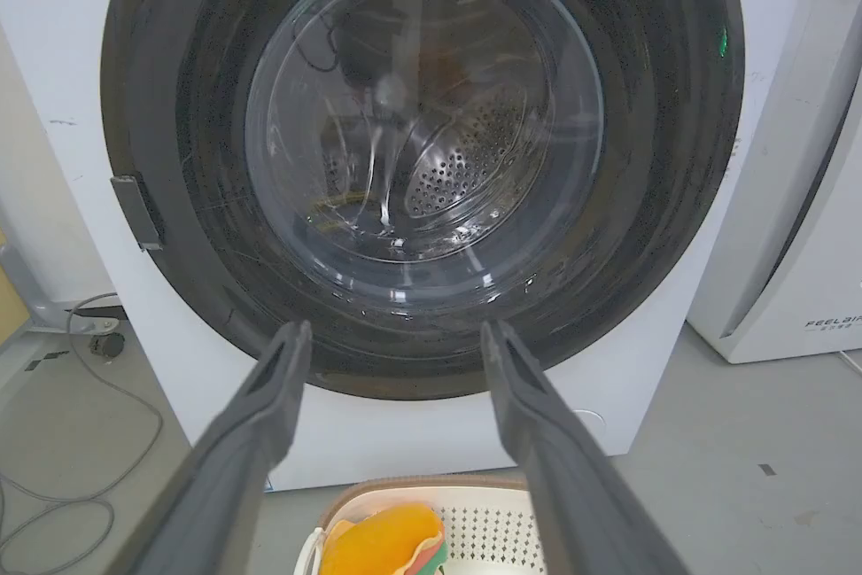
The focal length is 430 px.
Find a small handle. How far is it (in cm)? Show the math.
Location: (137, 210)
Opposite edges: (121, 175), (151, 250)
Apparent span = √((151 - 121)² + (250 - 175)²) = 81 px
Actual span ≈ 6.2 cm
Depth = focal length · actual span / apparent span = 430 · 6.2 / 81 = 32.9 cm
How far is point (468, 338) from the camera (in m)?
0.44
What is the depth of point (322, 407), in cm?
51.9
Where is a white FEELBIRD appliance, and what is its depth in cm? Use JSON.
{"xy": [843, 176], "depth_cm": 56.1}
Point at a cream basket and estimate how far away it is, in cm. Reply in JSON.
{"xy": [498, 522], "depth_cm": 49.9}
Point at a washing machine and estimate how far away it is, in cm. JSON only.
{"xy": [65, 97], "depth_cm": 31.8}
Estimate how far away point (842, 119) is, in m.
0.54
